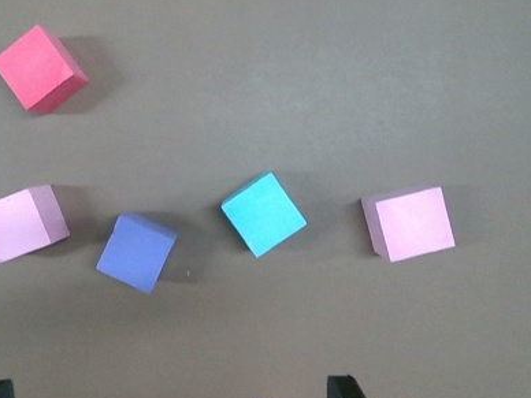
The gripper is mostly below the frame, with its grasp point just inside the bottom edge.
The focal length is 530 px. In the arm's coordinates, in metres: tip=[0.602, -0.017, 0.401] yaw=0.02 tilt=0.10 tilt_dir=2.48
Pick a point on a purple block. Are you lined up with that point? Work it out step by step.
Purple block: at (138, 246)
Where the gripper would land: (224, 227)
Error right in the image ≈ -0.081 m
Error up in the image ≈ -0.011 m
Image right, in the arm's axes = (cos(yaw), sin(yaw)) = (cos(0.02), sin(0.02)) = (1.000, 0.020)
Image up, in the arm's axes = (-sin(yaw), cos(yaw)) = (-0.020, 1.000)
Move = error right · image right + error up · image up = -0.081 · (1.000, 0.020) + (-0.011) · (-0.020, 1.000) = (-0.081, -0.013) m
Goal = tip + move = (0.602, -0.017) + (-0.081, -0.013) = (0.521, -0.030) m
Distance to move = √((-0.081)² + (-0.013)²) = 0.082 m
Lined up (within 0.02 m)? 0.082 ≥ 0.02, so no
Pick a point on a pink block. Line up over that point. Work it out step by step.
Pink block: at (37, 66)
Where the gripper would land: (224, 227)
Error right in the image ≈ -0.176 m
Error up in the image ≈ 0.164 m
Image right, in the arm's axes = (cos(yaw), sin(yaw)) = (cos(0.02), sin(0.02)) = (1.000, 0.020)
Image up, in the arm's axes = (-sin(yaw), cos(yaw)) = (-0.020, 1.000)
Move = error right · image right + error up · image up = -0.176 · (1.000, 0.020) + 0.164 · (-0.020, 1.000) = (-0.179, 0.160) m
Goal = tip + move = (0.602, -0.017) + (-0.179, 0.160) = (0.423, 0.143) m
Distance to move = √((-0.179)² + 0.160²) = 0.240 m
Lined up to begin with (within 0.02 m)? 0.240 ≥ 0.02, so no
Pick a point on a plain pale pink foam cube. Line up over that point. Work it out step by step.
Plain pale pink foam cube: at (19, 223)
Where the gripper would land: (224, 227)
Error right in the image ≈ -0.198 m
Error up in the image ≈ 0.012 m
Image right, in the arm's axes = (cos(yaw), sin(yaw)) = (cos(0.02), sin(0.02)) = (1.000, 0.020)
Image up, in the arm's axes = (-sin(yaw), cos(yaw)) = (-0.020, 1.000)
Move = error right · image right + error up · image up = -0.198 · (1.000, 0.020) + 0.012 · (-0.020, 1.000) = (-0.198, 0.008) m
Goal = tip + move = (0.602, -0.017) + (-0.198, 0.008) = (0.404, -0.009) m
Distance to move = √((-0.198)² + 0.008²) = 0.198 m
Lined up to begin with (within 0.02 m)? 0.198 ≥ 0.02, so no
